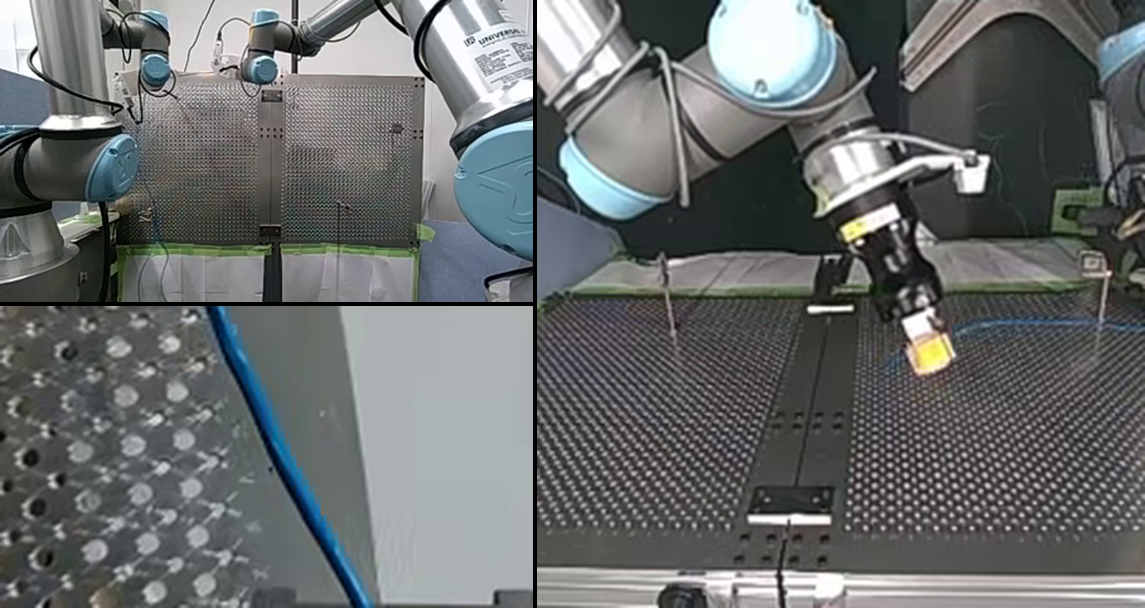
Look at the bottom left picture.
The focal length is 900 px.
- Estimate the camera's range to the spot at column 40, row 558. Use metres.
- 0.369 metres
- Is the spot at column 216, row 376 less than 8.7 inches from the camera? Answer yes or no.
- no
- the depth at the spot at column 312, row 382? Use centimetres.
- 38.4 centimetres
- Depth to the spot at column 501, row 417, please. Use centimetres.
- 93.8 centimetres
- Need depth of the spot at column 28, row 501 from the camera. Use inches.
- 14.5 inches
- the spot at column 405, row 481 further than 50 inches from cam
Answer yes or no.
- no
